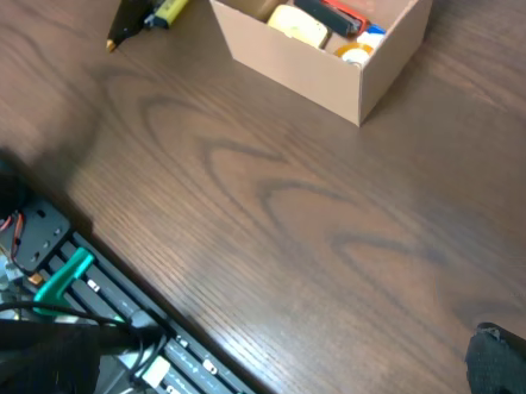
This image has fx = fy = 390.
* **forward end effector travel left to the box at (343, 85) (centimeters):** 34.4
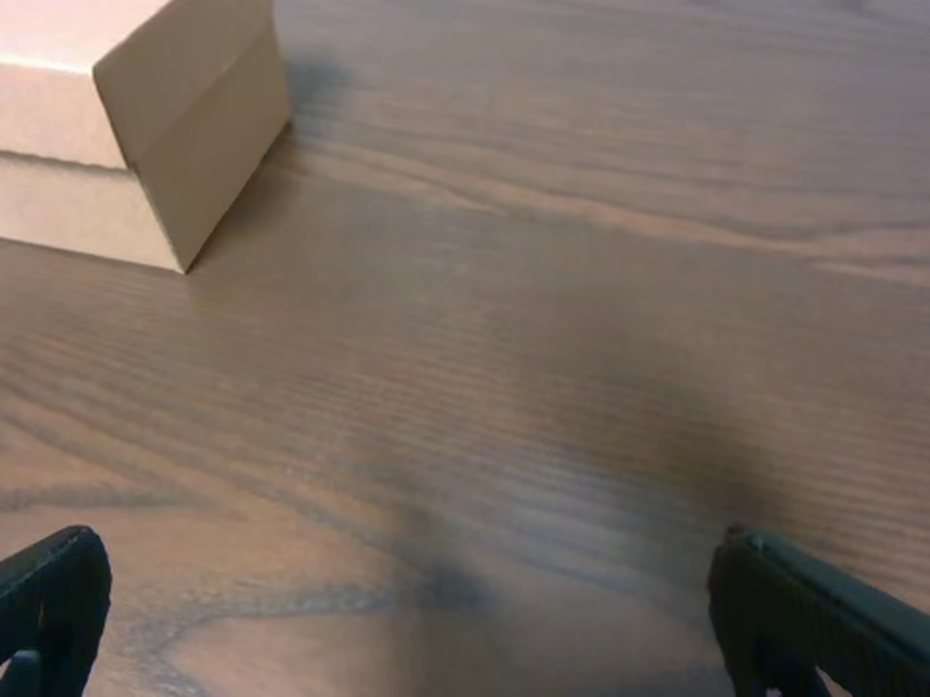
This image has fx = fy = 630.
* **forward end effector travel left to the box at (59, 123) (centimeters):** 17.2
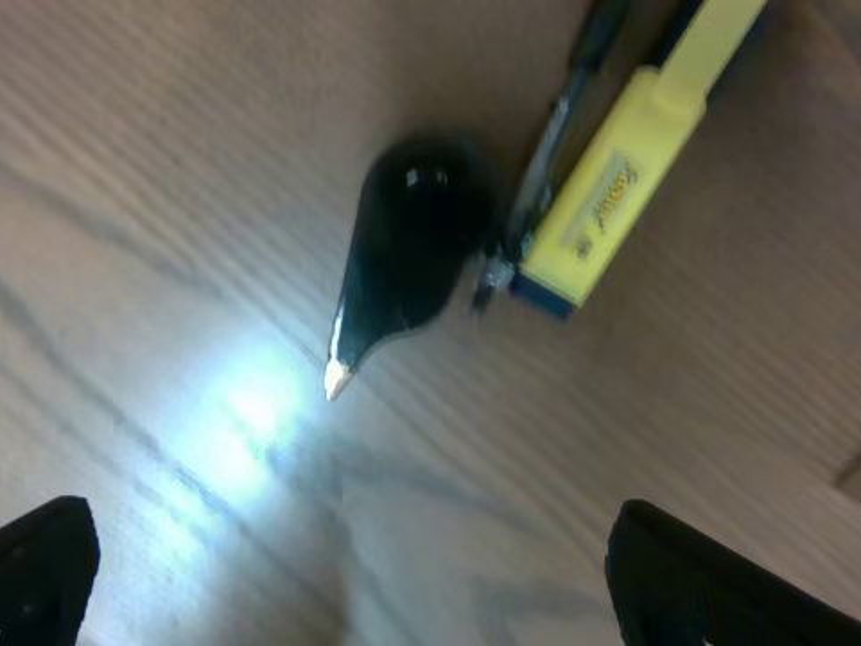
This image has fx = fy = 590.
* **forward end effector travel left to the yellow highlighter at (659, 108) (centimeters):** 12.2
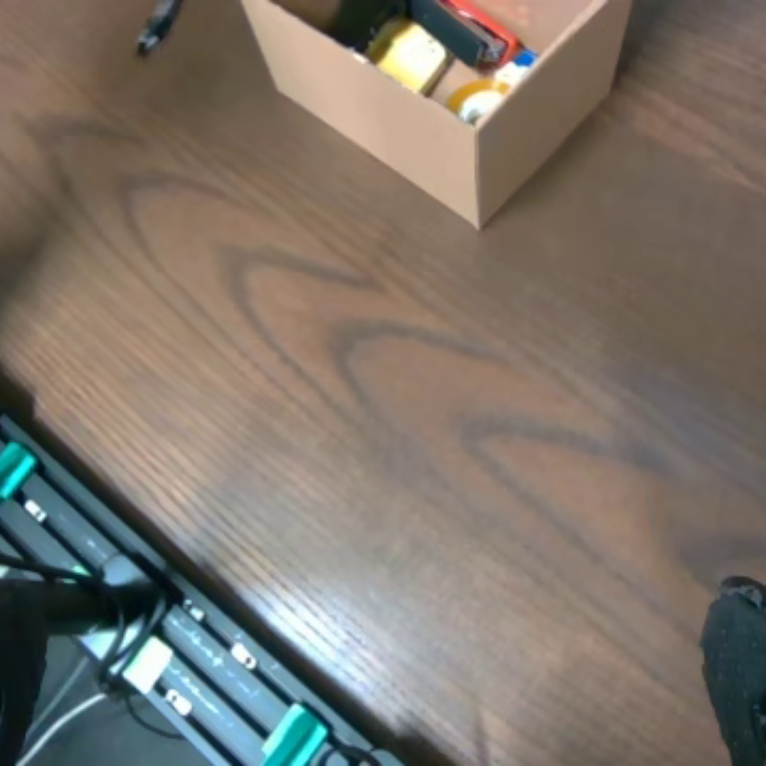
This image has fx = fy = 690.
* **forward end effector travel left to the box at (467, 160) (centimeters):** 33.0
